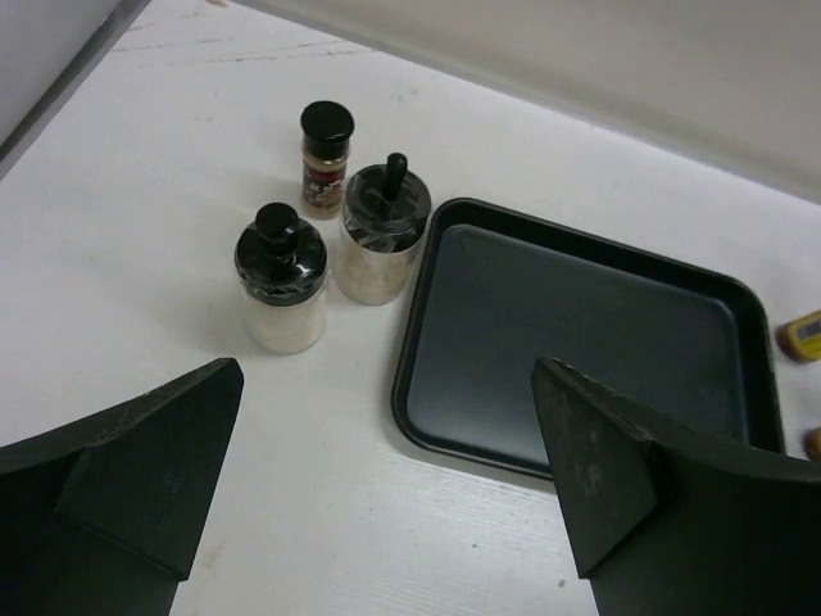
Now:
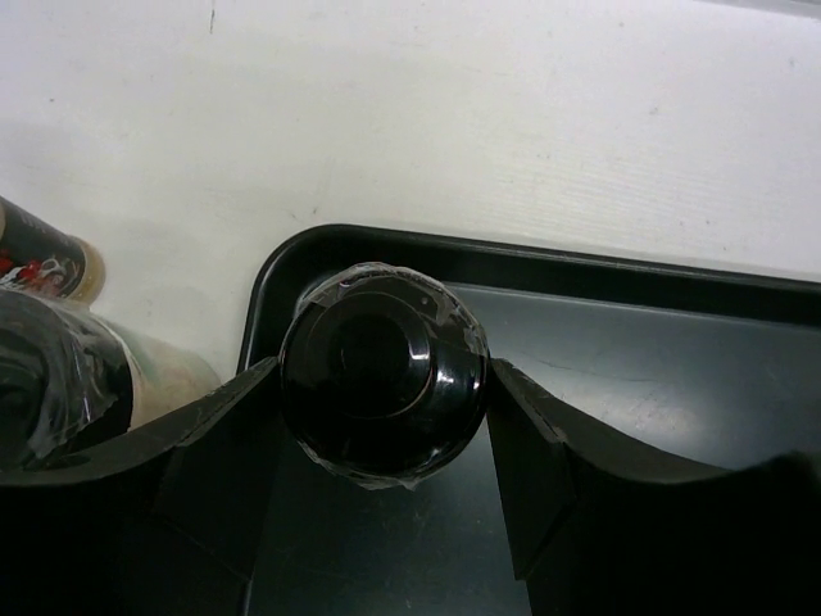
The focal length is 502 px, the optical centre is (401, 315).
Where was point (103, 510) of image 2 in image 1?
on the gripper
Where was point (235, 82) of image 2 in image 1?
[411, 132]
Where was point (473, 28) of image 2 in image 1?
[530, 131]
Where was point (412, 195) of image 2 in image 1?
[499, 199]
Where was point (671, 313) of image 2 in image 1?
[624, 274]
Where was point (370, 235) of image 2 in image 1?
[487, 206]
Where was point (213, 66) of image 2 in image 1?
[400, 122]
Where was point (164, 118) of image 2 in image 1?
[375, 141]
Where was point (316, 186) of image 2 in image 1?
[452, 186]
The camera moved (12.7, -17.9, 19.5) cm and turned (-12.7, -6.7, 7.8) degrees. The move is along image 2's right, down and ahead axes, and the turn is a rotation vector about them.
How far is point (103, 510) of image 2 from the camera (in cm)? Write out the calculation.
Match in image 1: it moves with the camera, so can't triangulate
Estimated depth ≈ 5.9 cm
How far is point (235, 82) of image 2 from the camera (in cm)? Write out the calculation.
Match in image 1: (411, 132)
Lens distortion: small
Corrected for the turn = (411, 132) rotated by (12.7, 6.7, -7.8) degrees = (438, -13)
Disparity in x = 438 - 235 = 203 px
Pixels from centre = 438 - 401 = 37 px
Depth = (focal length · move right - pixels from centre · move ahead) / disparity = (502 · 12.7 - 37 · 19.5) / 203 = (6375.4 - 721.5) / 203 = 5653.9 / 203 = 27.9 cm
